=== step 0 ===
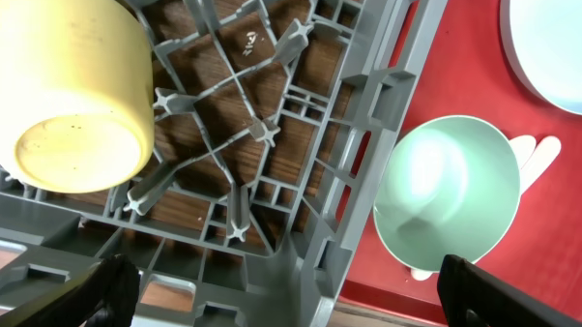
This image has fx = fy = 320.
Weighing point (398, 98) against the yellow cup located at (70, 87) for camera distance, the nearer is the yellow cup located at (70, 87).
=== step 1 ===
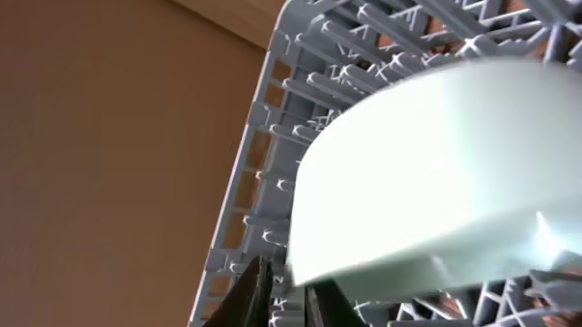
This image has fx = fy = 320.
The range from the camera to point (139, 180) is 50.6 centimetres.
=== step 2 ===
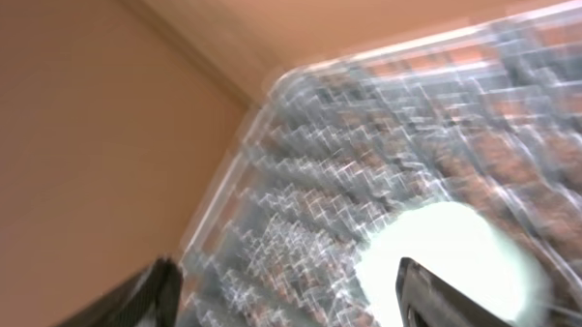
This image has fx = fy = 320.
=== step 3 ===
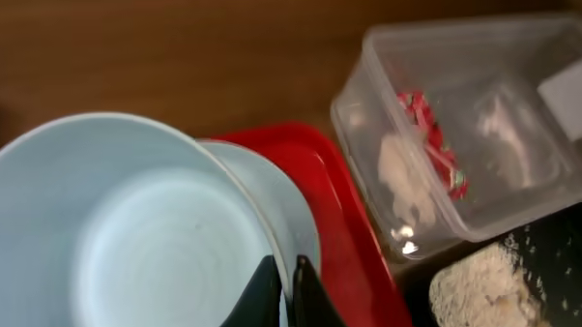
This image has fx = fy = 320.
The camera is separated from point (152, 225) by 13.2 centimetres.
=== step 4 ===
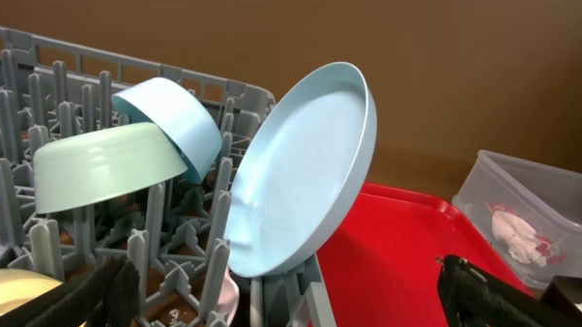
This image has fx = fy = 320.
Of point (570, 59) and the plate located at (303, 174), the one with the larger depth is point (570, 59).
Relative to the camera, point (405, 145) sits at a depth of 71.8 centimetres.
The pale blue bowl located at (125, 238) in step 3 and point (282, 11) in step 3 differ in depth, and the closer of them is the pale blue bowl located at (125, 238) in step 3.
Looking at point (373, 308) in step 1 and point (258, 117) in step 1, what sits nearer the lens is point (373, 308) in step 1.
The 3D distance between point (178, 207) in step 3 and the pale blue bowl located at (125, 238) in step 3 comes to 2.5 centimetres.
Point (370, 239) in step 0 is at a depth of 27.8 centimetres.
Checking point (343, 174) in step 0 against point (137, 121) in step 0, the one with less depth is point (137, 121) in step 0.
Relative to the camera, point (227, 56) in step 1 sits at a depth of 56.4 centimetres.
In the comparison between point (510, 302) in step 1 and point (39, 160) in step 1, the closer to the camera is point (510, 302) in step 1.
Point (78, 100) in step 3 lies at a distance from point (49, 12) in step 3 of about 11.1 centimetres.
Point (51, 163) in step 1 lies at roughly 45.0 centimetres from the camera.
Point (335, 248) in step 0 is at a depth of 18.0 centimetres.
